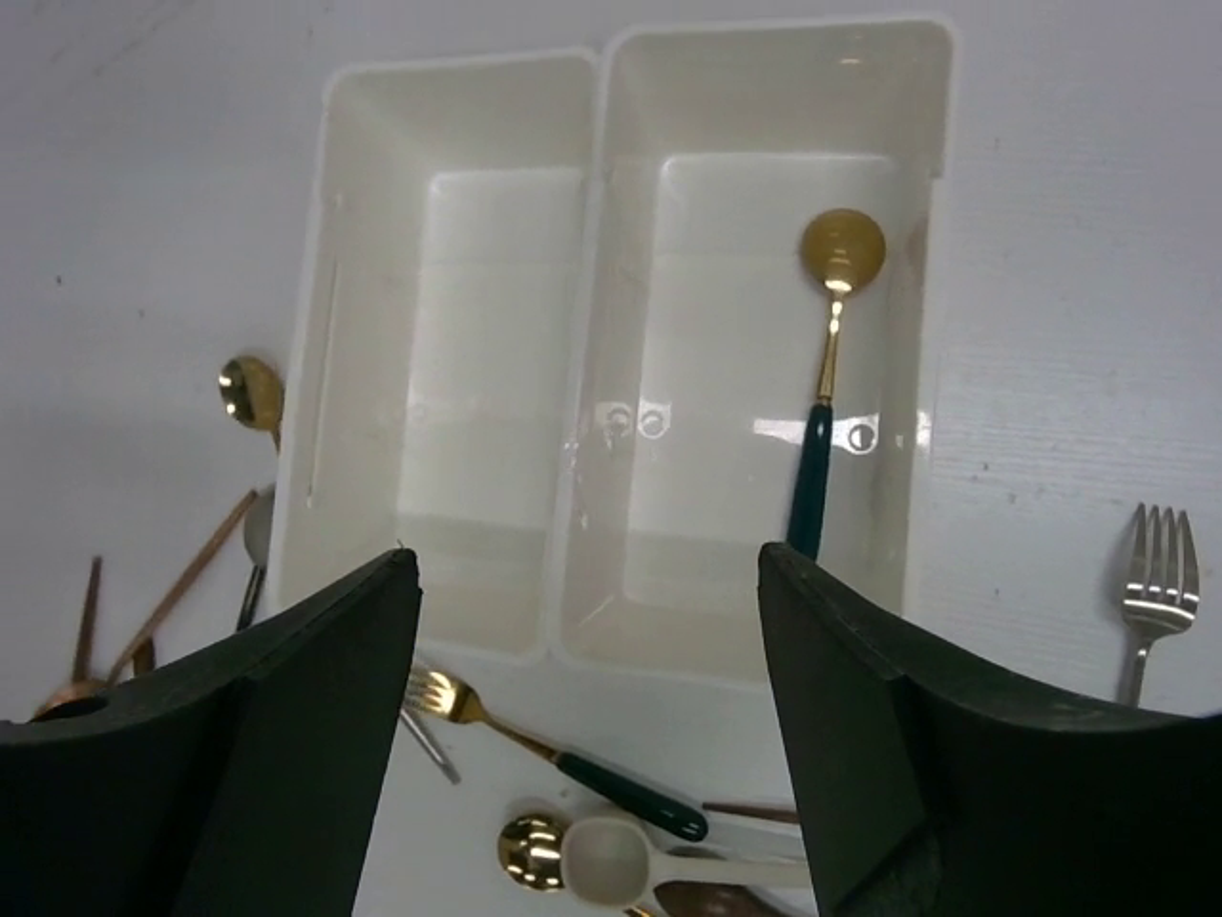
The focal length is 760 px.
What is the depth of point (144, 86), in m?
0.510
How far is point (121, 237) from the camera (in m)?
0.507
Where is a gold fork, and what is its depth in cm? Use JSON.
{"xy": [443, 696], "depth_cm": 41.9}
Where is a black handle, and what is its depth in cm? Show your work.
Location: (646, 803)
Edge pixels: (557, 758), (707, 833)
Size in the image = √((707 - 557)² + (833 - 758)²) = 168 px
Real size ≈ 8.5 cm
Depth = focal length × real size / size in the image = 760 × 8.5 / 168 = 38.5 cm
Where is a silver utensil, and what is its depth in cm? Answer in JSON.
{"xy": [1159, 602], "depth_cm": 32.5}
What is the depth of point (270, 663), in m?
0.088
